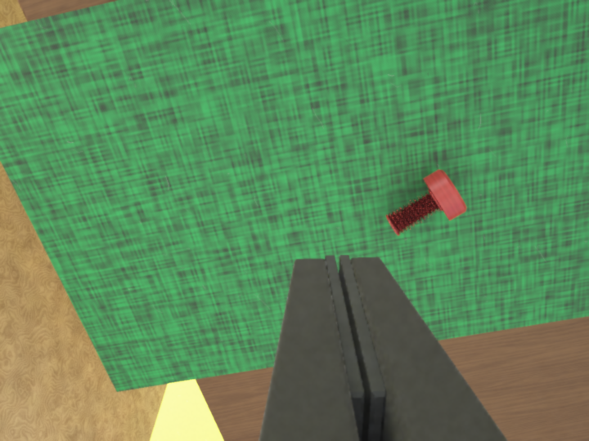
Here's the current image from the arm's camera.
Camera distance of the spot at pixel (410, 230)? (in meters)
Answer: Its depth is about 0.396 meters.
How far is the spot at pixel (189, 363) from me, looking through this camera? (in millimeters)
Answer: Around 459 millimeters.
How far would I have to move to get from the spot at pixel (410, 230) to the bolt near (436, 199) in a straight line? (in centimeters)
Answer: Around 4.9 centimeters.
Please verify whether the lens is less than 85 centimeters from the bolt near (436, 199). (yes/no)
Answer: Yes.
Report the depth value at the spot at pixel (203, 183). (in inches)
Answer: Approximately 14.8 inches.
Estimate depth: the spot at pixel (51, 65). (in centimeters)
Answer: Approximately 33.6 centimeters.
